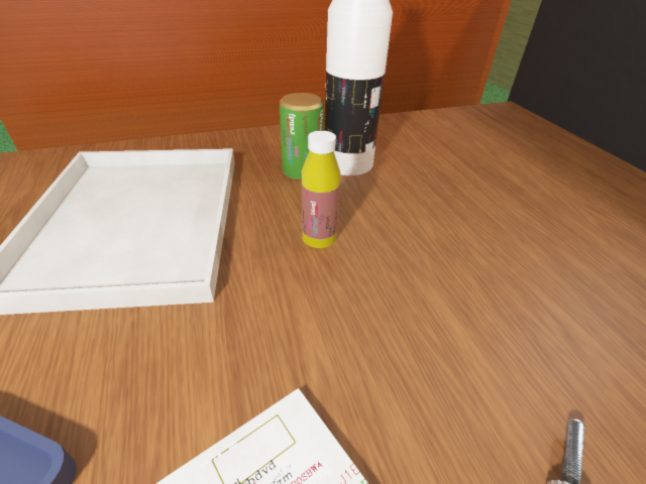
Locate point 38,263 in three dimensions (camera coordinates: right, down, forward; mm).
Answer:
(-339, 26, 446)

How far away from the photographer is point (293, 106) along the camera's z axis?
0.535 metres

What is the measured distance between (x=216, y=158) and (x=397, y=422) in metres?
0.498

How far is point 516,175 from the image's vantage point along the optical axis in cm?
64.5

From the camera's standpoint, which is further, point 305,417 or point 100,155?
point 100,155

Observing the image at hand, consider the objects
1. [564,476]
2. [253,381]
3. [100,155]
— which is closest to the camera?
[564,476]

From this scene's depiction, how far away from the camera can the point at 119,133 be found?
0.813 meters

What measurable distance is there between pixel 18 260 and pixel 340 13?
1.653 ft

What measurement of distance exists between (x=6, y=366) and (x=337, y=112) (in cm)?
49.6

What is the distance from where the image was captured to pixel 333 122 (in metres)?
0.582

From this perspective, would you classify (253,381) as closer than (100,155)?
Yes

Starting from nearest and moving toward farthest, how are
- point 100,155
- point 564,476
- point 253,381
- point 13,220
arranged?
point 564,476
point 253,381
point 13,220
point 100,155

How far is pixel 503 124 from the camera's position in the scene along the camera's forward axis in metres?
0.814

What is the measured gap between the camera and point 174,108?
0.815 m

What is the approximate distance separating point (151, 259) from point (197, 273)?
0.065 meters

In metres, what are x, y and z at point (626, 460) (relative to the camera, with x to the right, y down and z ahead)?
(0.244, 0.176, 0.301)

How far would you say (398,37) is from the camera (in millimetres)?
870

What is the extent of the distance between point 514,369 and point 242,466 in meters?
0.261

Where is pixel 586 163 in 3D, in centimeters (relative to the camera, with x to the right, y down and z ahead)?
(48.4, -14.3, 68.6)

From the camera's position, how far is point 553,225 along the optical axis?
539mm

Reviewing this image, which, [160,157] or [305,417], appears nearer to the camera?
[305,417]

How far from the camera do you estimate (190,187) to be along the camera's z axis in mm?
583

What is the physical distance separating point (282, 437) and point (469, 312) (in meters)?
0.239
